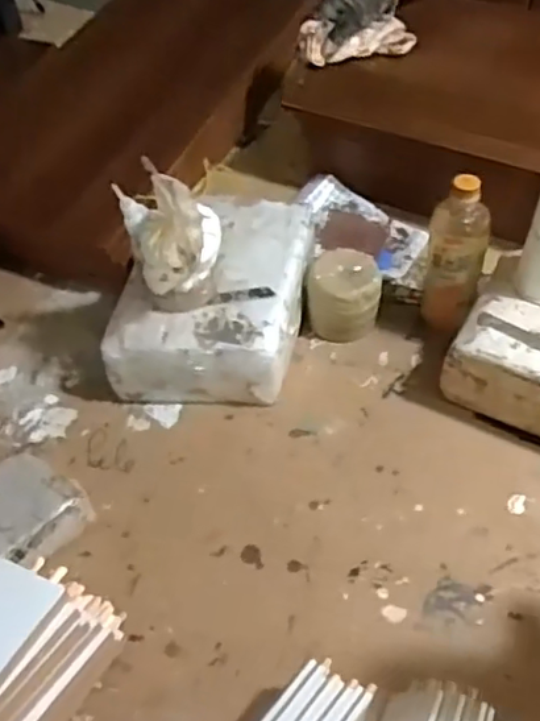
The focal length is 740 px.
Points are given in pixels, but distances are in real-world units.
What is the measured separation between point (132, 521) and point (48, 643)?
23.4cm

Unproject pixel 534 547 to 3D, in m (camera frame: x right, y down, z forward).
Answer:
(0.274, 0.194, 0.734)

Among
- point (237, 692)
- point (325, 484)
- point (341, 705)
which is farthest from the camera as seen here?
point (325, 484)

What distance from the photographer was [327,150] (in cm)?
109.1

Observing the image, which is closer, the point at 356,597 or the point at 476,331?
the point at 356,597

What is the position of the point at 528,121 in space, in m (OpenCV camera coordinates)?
(0.366, -0.332, 1.063)

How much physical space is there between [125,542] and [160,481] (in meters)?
0.08

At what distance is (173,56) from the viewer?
3.965 ft

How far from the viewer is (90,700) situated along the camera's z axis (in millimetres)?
649

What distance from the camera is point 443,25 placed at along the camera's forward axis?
114.4 centimetres

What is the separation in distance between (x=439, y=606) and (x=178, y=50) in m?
0.93

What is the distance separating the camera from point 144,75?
117.6 cm

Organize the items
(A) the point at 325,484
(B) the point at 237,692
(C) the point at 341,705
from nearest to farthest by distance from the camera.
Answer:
1. (C) the point at 341,705
2. (B) the point at 237,692
3. (A) the point at 325,484

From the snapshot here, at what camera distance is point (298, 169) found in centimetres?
121.3

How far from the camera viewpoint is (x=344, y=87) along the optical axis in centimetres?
106.7

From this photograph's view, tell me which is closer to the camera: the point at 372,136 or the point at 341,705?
the point at 341,705

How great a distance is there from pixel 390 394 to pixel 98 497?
1.169ft

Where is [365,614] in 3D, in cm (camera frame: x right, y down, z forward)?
(9.3, 24.9, 69.8)

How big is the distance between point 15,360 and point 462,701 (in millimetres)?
644

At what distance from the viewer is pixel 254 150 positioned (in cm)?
121.4

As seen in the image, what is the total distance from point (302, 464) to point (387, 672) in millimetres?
251

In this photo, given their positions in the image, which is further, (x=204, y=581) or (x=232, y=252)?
(x=232, y=252)

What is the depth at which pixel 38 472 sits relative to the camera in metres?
0.75
